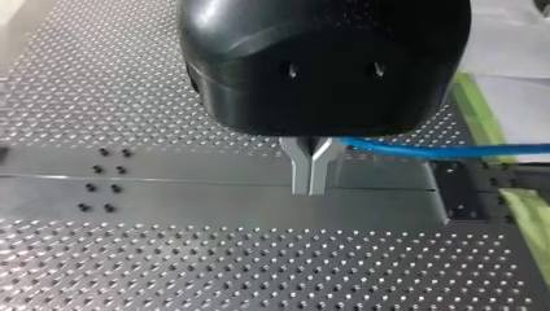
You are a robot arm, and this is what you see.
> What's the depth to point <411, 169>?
55.0 centimeters
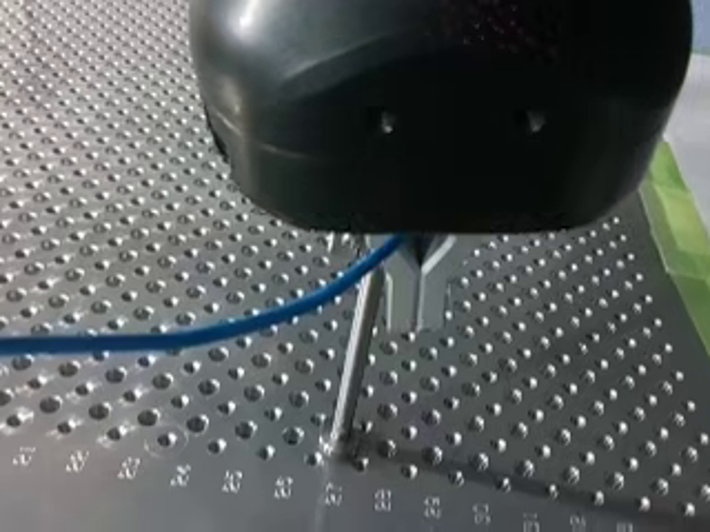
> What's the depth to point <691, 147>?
56.9 centimeters
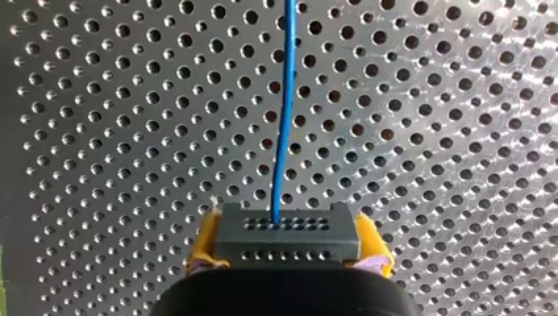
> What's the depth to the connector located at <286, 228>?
11.6 centimeters
